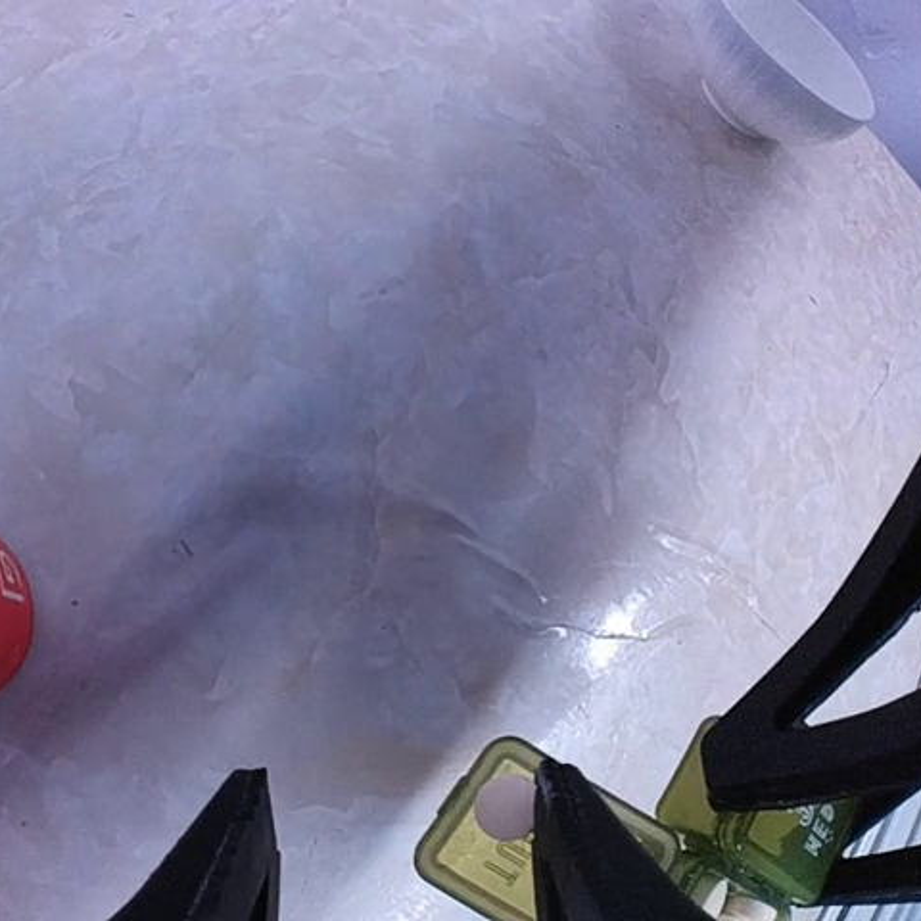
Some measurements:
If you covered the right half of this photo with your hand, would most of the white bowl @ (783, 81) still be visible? no
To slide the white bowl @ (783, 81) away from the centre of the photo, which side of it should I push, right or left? left
